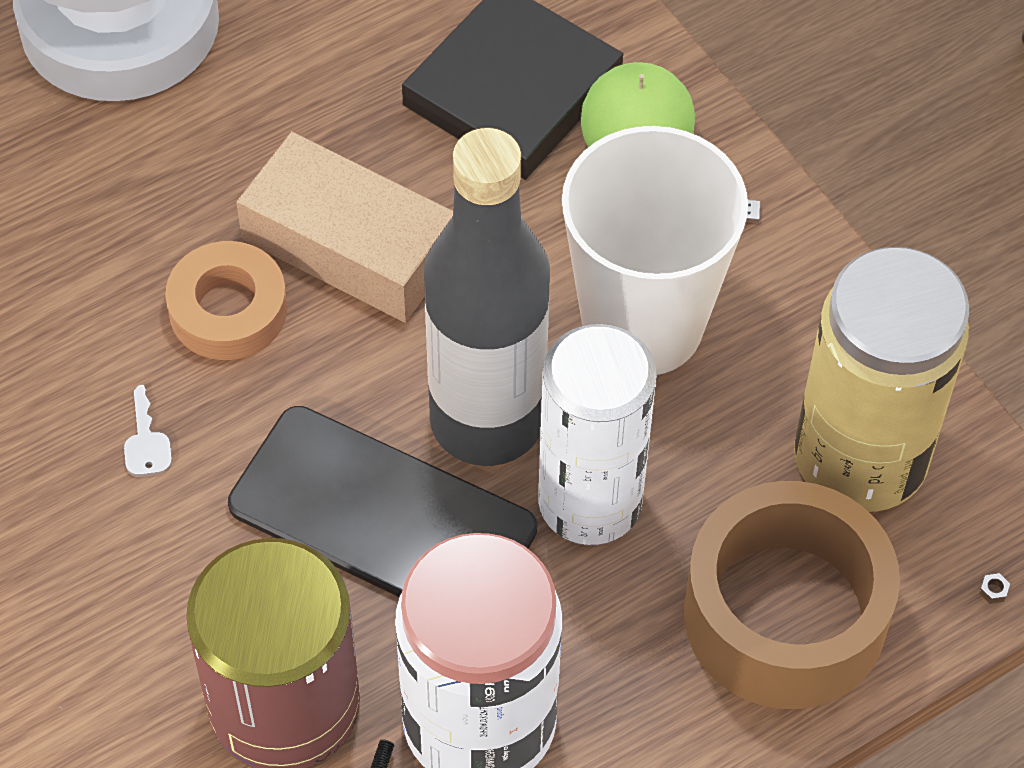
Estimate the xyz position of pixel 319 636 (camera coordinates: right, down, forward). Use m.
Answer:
(-0.086, 0.113, 1.146)

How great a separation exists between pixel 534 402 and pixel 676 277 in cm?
10.2

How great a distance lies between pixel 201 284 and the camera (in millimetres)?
1358

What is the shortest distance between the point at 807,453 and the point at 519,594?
0.726 ft

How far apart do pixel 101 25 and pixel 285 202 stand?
157 mm

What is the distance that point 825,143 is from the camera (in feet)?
7.99

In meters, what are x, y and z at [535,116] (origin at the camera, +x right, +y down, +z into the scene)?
(0.013, -0.147, 1.405)

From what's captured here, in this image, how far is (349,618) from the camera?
1156 millimetres

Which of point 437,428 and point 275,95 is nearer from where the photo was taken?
point 437,428

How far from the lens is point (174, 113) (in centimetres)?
143.0

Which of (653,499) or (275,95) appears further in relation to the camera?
(275,95)

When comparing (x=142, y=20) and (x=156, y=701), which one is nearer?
(x=156, y=701)

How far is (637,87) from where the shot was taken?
1.37 m

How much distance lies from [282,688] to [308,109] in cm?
41.0

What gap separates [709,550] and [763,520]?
4.0 centimetres

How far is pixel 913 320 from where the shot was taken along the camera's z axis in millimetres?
1187

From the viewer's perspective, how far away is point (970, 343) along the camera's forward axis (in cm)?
232.1

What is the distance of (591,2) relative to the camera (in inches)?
57.99

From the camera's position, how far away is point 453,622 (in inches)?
44.24

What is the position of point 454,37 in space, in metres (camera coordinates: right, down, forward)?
(-0.032, -0.194, 1.433)

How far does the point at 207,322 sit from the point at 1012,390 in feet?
3.73
